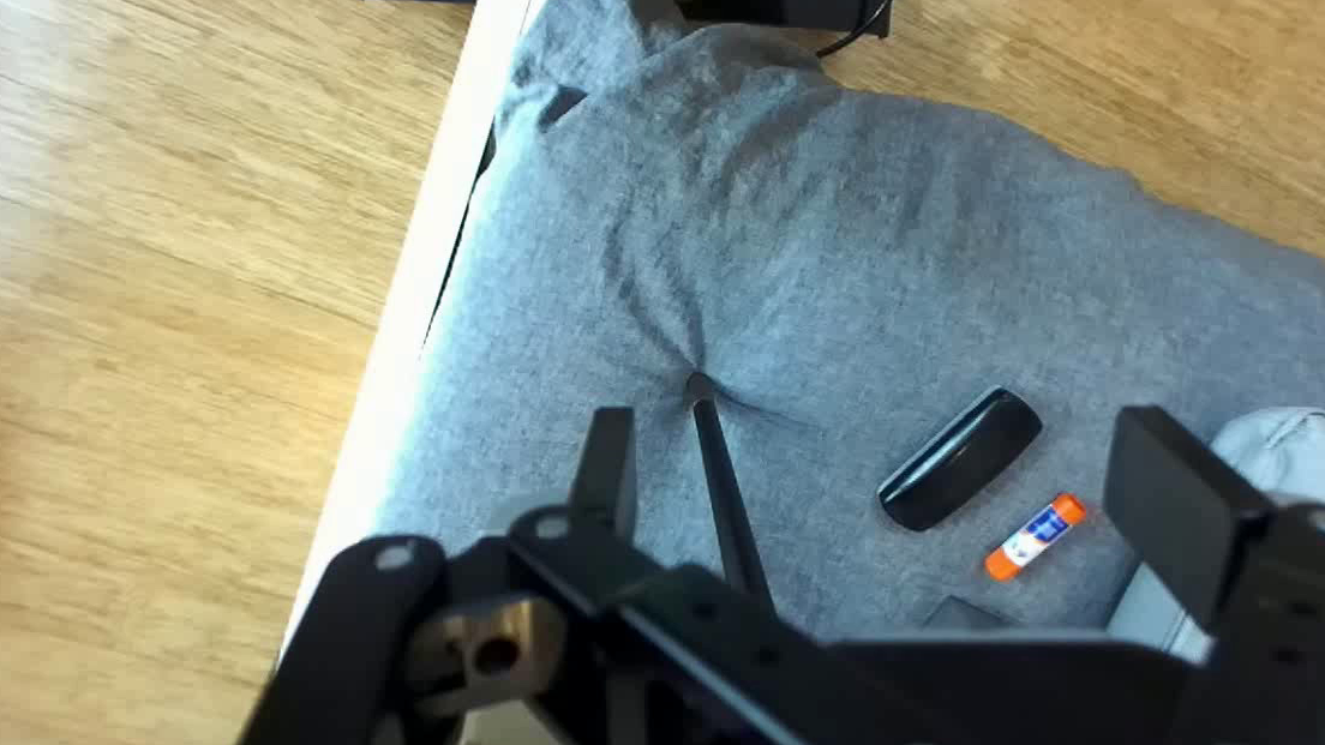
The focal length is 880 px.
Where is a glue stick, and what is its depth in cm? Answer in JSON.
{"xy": [1062, 514], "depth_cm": 83.2}
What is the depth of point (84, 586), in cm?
120.1
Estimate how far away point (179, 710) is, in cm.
126.2
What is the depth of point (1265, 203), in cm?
139.3
